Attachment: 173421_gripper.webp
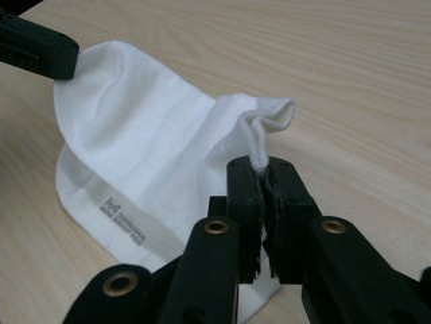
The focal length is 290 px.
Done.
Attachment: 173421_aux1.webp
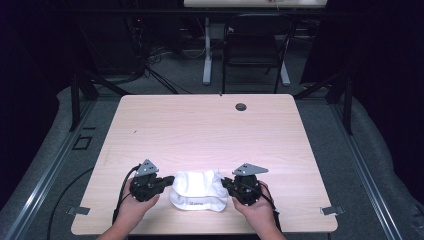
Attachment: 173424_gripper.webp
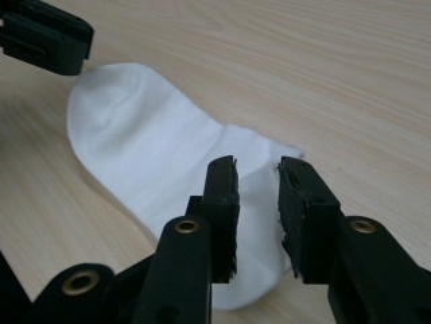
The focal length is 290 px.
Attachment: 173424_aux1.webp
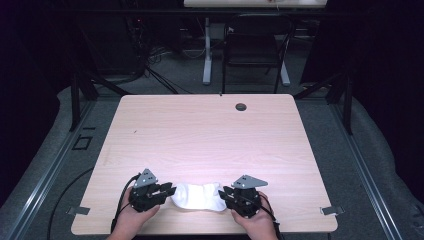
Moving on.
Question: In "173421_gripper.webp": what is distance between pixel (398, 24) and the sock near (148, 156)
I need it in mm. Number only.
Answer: 242

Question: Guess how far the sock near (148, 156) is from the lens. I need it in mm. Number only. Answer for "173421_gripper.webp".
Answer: 177

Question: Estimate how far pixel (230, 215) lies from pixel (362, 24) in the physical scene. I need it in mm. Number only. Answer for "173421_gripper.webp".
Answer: 262

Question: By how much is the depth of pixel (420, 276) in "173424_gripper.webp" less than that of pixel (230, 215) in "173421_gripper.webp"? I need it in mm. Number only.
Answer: 25

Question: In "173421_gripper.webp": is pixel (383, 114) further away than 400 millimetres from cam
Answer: No

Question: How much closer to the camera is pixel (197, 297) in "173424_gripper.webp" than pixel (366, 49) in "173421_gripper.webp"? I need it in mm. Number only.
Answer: 189

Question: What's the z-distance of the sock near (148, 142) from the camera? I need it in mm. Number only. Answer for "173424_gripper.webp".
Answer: 195

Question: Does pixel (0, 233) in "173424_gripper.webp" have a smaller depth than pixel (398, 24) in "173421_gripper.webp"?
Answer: Yes

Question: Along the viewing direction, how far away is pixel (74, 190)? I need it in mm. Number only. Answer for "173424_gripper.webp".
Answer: 198

